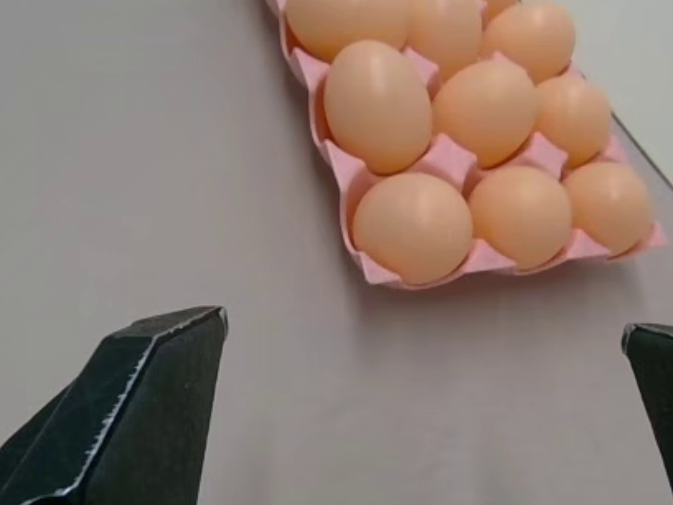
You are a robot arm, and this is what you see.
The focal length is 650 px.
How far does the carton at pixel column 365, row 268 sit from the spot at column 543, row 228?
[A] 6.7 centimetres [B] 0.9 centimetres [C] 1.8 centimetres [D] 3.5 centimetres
[A] 6.7 centimetres
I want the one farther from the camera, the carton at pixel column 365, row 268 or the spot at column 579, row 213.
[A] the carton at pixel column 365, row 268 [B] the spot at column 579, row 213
[B] the spot at column 579, row 213
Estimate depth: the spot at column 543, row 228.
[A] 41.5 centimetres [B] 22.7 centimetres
[B] 22.7 centimetres
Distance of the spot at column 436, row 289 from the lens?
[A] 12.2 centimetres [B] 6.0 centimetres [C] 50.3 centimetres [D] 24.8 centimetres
[D] 24.8 centimetres
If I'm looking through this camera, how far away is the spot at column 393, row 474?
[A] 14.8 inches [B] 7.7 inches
[B] 7.7 inches
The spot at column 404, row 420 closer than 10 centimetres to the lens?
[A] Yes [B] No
[B] No
